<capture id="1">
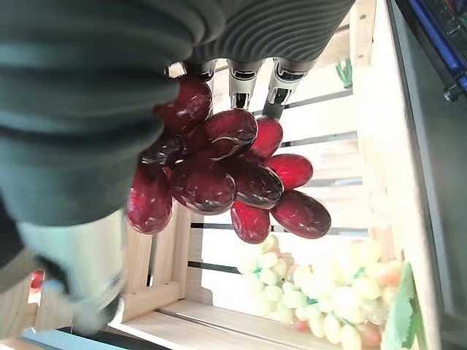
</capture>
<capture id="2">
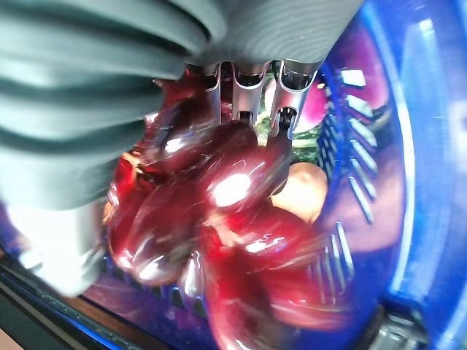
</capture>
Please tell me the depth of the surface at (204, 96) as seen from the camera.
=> I'd estimate 11 centimetres.
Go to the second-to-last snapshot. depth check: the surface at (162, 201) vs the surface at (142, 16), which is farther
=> Probably the surface at (162, 201).
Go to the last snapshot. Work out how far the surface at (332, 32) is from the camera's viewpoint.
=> The depth is 7 centimetres.
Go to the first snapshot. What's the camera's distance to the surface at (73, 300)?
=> About 8 centimetres.
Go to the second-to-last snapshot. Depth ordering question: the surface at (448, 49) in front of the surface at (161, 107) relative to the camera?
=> no
